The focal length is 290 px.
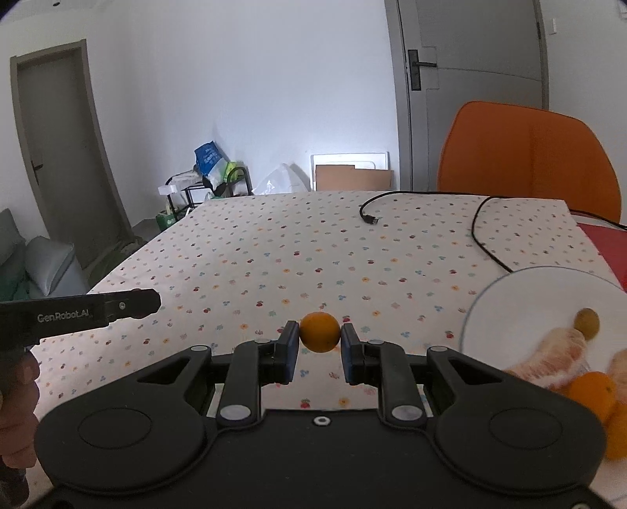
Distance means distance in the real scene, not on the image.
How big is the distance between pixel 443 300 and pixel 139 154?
2646 mm

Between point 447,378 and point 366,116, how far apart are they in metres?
1.657

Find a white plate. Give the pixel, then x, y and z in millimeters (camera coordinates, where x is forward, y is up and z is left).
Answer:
(521,309), at (195, -41, -161)

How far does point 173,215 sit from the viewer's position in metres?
1.989

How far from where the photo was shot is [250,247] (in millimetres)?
377

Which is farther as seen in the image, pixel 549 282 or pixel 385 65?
pixel 385 65

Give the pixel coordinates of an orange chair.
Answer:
(528,156)

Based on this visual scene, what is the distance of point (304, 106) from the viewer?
155.4 centimetres

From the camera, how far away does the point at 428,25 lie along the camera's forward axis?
1.081 metres

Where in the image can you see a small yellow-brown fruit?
(586,322)

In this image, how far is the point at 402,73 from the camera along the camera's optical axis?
1.278 metres

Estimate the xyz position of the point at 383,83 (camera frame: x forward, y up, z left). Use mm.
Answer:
(1356, 950, -331)

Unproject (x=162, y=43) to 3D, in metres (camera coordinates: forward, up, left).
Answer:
(1.461, 1.573, 1.168)

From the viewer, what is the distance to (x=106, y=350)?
9.40 inches

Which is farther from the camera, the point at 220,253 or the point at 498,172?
the point at 498,172

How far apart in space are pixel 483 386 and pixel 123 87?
2797 mm

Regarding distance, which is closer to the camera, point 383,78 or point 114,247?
point 383,78

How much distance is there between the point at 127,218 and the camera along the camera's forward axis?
230.7 cm

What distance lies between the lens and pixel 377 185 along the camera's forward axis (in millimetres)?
1607

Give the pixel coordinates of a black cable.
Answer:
[473,230]

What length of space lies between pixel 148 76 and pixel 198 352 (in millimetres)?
2479
